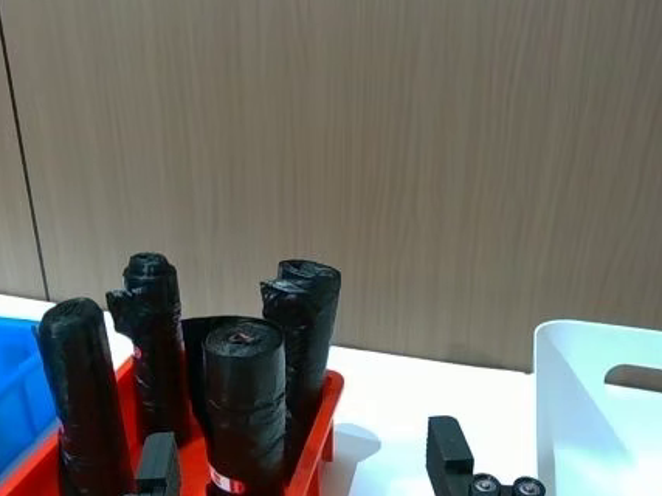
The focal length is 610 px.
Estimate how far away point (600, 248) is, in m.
0.537
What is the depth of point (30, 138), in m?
0.684
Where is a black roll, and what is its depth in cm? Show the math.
Pixel: (93, 456)
Edge pixels: (55, 408), (117, 398)
Span in pixels = √((117 - 55)² + (408 - 398)²) = 63 px
Physical span ≈ 3.7 cm
Distance = focal length · physical span / span in pixels = 610 · 3.7 / 63 = 35.8 cm
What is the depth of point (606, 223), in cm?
52.7
